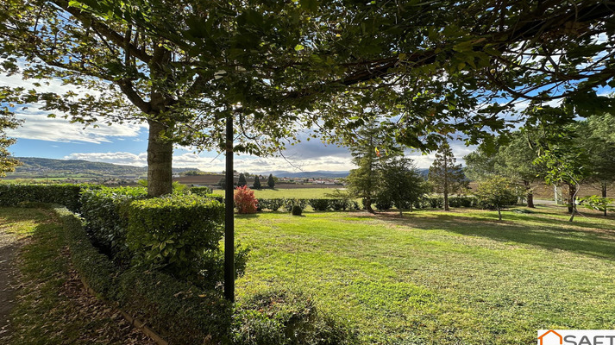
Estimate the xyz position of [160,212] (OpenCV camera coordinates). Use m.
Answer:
(-2.23, 0.61, 3.36)

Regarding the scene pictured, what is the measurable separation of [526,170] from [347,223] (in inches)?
615

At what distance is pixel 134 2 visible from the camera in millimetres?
1022

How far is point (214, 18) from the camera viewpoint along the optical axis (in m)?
1.06

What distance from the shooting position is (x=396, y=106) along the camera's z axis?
2357 mm

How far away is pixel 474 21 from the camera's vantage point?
4.81ft

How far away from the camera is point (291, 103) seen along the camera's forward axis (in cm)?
180

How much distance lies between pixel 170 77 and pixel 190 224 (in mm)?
2270

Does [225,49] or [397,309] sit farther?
[397,309]

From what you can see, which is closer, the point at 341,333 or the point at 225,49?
the point at 225,49

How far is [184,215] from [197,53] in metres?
3.02

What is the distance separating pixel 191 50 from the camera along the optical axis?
3.27 ft

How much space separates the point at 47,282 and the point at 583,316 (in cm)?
959

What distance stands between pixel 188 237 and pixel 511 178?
2763 centimetres

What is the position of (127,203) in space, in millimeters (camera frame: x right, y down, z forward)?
(-3538, 615, 4322)

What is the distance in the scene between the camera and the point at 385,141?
269cm

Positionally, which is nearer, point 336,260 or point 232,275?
point 232,275

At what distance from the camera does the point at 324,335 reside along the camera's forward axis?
6.99 ft

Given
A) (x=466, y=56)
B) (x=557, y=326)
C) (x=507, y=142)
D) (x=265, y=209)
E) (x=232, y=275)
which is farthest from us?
(x=265, y=209)

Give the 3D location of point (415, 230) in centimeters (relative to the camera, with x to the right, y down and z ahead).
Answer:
(571, 310, 1213)

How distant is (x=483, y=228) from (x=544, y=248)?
14.1 ft

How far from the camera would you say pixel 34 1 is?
9.93ft

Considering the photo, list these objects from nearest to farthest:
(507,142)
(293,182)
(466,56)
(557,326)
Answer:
(466,56)
(507,142)
(557,326)
(293,182)
